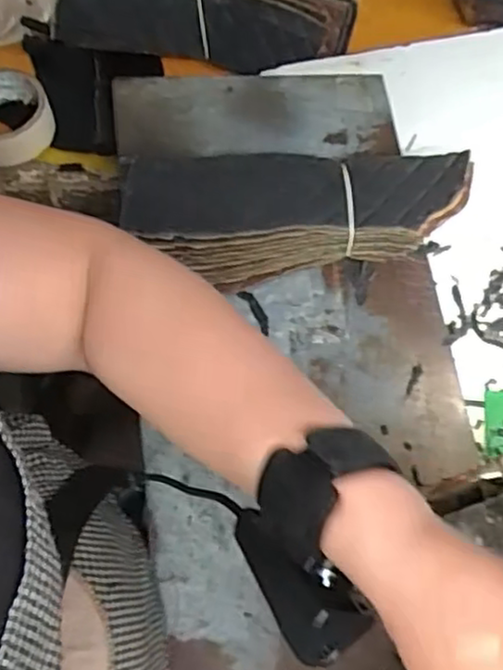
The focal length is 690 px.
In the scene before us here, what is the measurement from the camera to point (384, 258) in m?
0.58

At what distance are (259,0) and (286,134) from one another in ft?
0.47

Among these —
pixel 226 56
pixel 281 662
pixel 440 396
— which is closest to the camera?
pixel 281 662

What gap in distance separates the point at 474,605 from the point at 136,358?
18.6 cm

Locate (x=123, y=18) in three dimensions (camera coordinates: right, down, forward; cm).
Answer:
(-12.5, -31.0, 67.3)

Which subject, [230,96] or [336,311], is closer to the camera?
[336,311]

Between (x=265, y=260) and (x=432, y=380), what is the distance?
16.2cm

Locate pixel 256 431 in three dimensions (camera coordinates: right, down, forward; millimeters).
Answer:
(2, 40, 284)

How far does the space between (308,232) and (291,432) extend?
286 mm

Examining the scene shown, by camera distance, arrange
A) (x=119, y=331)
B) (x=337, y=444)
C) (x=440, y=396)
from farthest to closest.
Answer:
(x=440, y=396) > (x=119, y=331) > (x=337, y=444)

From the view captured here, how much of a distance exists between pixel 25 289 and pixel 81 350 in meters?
0.05

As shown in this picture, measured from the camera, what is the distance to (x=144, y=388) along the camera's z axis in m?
0.33

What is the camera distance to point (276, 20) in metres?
0.66

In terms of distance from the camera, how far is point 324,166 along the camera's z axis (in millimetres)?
557

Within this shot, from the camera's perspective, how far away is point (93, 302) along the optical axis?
13.67 inches

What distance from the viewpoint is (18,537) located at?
0.26 m

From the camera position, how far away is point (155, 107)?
610mm

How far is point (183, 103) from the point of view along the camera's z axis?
0.62 metres

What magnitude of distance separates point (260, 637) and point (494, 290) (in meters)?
0.33

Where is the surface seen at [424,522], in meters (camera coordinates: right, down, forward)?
(0.063, 0.068, 0.254)

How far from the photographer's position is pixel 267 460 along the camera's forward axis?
0.28m

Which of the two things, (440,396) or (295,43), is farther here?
(295,43)

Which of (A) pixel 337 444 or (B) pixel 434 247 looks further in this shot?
(B) pixel 434 247
